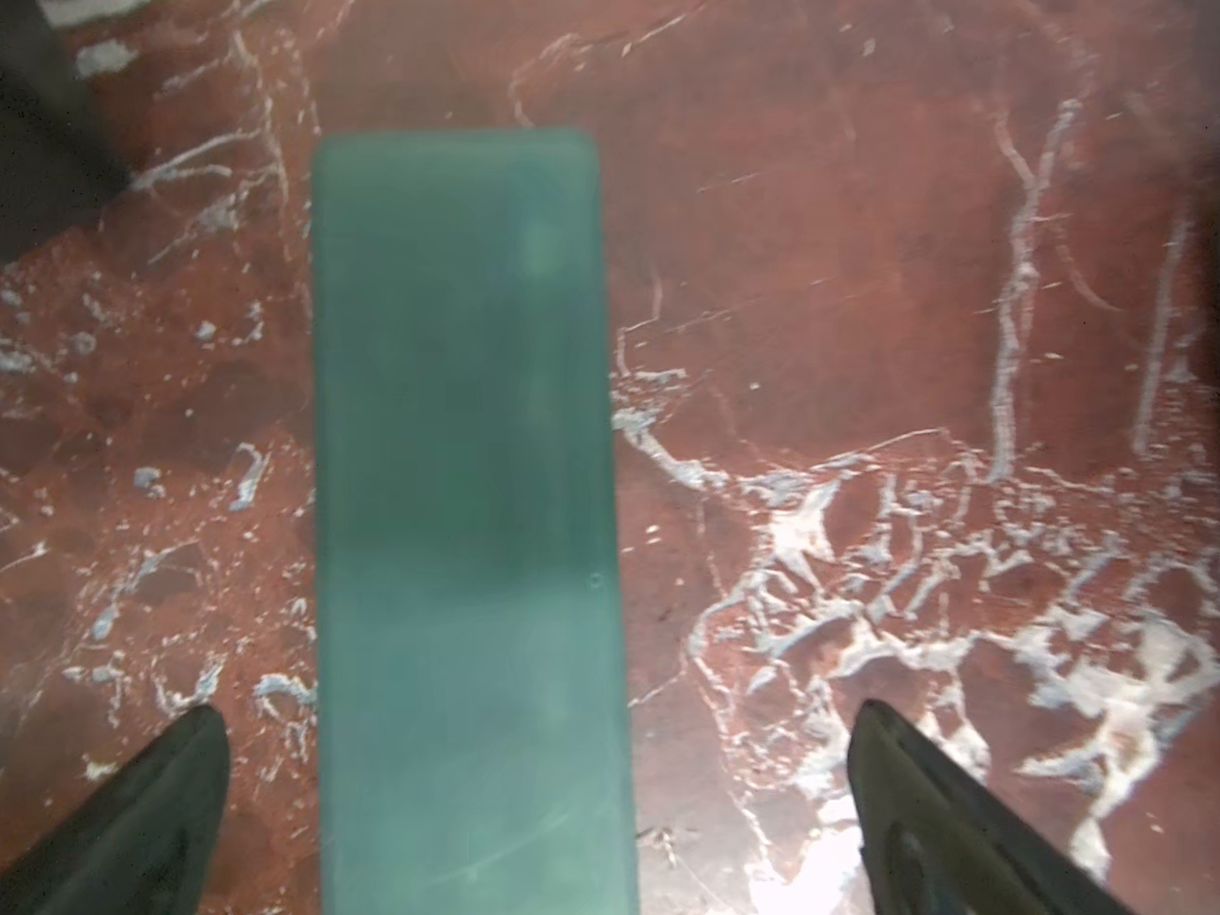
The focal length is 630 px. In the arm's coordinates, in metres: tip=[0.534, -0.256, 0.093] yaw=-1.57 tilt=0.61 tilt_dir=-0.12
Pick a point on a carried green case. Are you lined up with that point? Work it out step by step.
Carried green case: at (471, 626)
Where the gripper would land if lowered straight down: (519, 642)
Error right in the image ≈ -0.011 m
Error up in the image ≈ 0.004 m
Image right, in the arm's axes = (cos(yaw), sin(yaw)) = (cos(-1.57), sin(-1.57)) = (0.001, -1.000)
Image up, in the arm's axes = (-sin(yaw), cos(yaw)) = (1.000, 0.001)
Move = error right · image right + error up · image up = -0.011 · (0.001, -1.000) + 0.004 · (1.000, 0.001) = (0.004, 0.011) m
Target = tip + move = (0.534, -0.256) + (0.004, 0.011) = (0.538, -0.245) m
Distance to move = √(0.004² + 0.011²) = 0.012 m
Lined up (within 0.02 m)? 0.012 < 0.02, so yes
